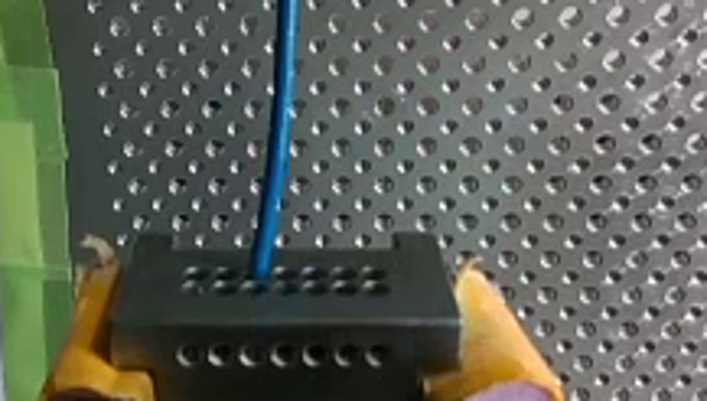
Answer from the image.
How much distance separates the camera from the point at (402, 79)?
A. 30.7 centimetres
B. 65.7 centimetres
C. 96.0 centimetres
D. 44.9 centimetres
D
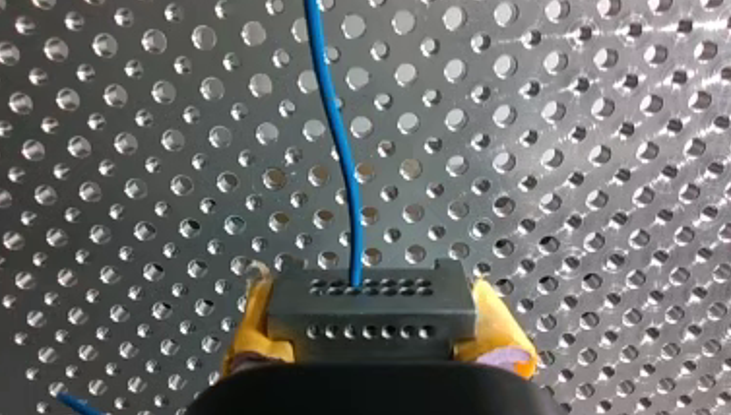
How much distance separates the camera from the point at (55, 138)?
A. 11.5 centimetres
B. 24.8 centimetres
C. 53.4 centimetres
B
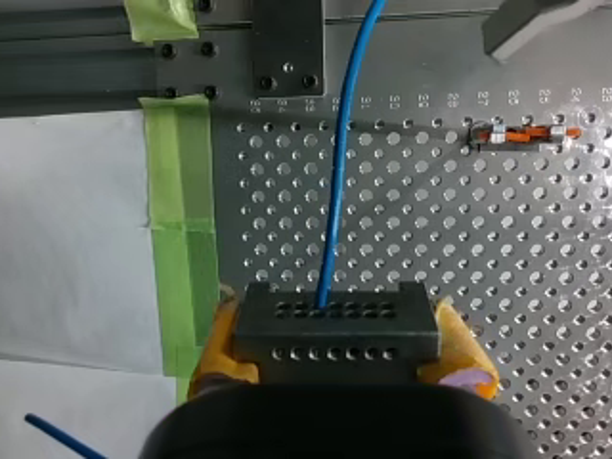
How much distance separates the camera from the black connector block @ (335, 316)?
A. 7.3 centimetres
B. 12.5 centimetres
B
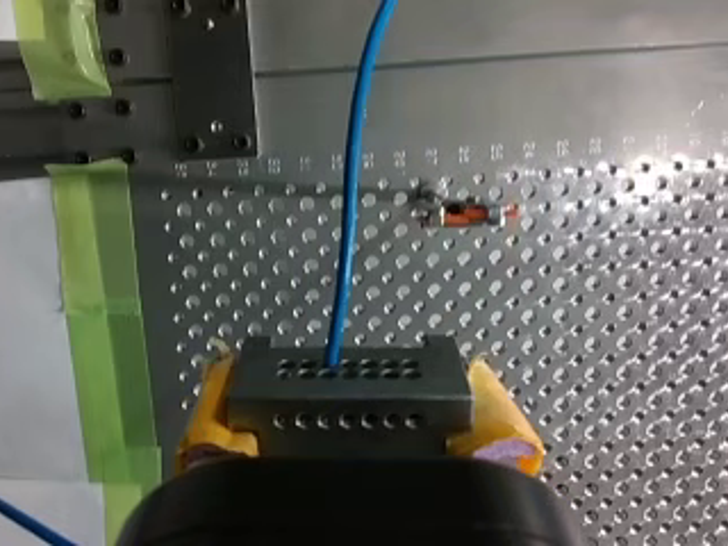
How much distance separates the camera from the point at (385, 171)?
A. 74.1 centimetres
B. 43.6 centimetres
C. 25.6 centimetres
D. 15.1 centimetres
B
